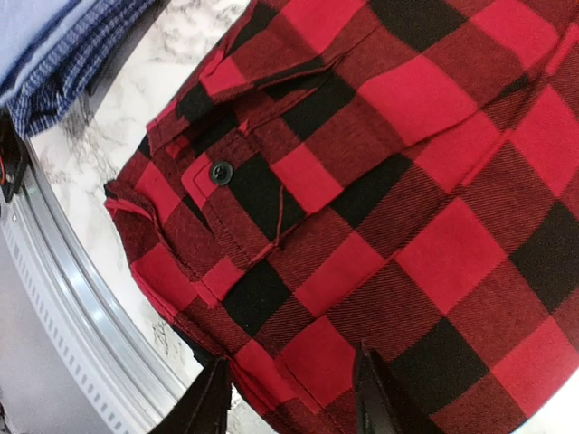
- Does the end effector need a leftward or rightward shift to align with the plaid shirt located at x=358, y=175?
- I'd say right.
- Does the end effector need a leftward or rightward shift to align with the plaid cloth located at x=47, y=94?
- I'd say left.
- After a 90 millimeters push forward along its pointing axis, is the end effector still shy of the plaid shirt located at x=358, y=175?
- No.
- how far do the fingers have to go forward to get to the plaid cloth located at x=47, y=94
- 13.0 centimeters forward.
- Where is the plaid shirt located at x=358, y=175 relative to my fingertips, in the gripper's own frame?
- Move the gripper 3.3 centimeters right, 4.4 centimeters up and 6.6 centimeters forward.
